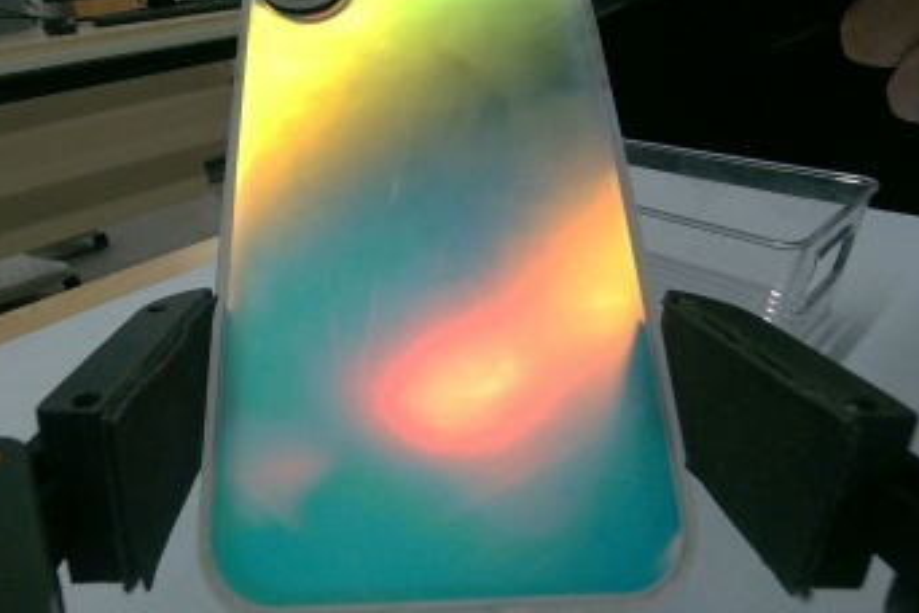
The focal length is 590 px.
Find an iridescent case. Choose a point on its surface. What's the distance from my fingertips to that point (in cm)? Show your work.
Where the fingertips would meet: pixel (423, 328), depth ≈ 11.4 cm
Iridescent case: pixel (442, 461), depth ≈ 8.7 cm
Forward = object depth - fingertip depth = 8.7 - 11.4 = -2.7 cm
Right of the fingertips ≈ 0.1 cm
Down from the fingertips ≈ 1.8 cm
Distance = √(forward² + right² + down²) = √((-2.7)² + 0.1² + 1.8²) = 3.2 cm
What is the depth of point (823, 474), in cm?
6.6
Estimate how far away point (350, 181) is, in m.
0.100
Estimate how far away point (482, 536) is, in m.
0.085
